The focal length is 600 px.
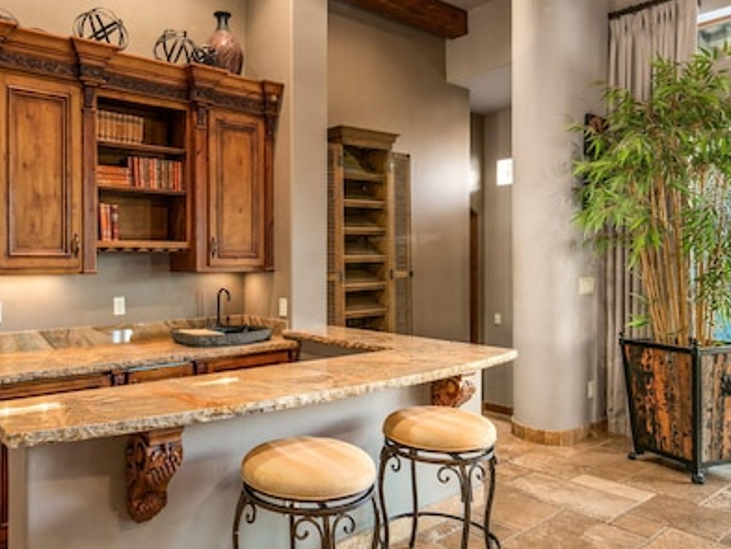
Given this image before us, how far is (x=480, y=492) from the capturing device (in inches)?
137

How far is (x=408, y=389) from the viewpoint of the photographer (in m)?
3.04

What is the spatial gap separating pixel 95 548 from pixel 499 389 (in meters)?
5.06

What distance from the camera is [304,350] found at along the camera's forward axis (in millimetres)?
3923

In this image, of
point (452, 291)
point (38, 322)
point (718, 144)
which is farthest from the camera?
point (452, 291)

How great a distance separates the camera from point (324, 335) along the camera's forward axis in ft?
12.3

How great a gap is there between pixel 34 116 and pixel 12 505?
2108mm

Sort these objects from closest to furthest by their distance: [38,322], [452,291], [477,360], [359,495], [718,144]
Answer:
[359,495]
[477,360]
[38,322]
[718,144]
[452,291]

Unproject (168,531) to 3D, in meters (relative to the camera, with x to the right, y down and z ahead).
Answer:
(-0.70, 0.91, 2.07)

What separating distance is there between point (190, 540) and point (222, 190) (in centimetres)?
231

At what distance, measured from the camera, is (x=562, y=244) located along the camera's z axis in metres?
4.72

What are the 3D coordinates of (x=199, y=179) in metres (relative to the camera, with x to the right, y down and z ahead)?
(-1.06, -0.61, 3.72)

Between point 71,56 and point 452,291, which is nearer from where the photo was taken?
point 71,56

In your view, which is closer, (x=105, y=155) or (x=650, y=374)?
(x=105, y=155)

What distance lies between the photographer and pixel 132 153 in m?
3.67

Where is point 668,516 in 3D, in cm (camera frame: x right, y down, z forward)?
(159, 129, 348)

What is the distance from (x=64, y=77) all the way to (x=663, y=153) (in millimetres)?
3763

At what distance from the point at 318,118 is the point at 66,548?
3.13 metres

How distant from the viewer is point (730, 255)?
4.19m

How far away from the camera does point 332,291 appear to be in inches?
185

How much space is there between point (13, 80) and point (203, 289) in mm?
1804

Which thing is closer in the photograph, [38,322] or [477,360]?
[477,360]

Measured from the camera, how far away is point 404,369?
2539 mm
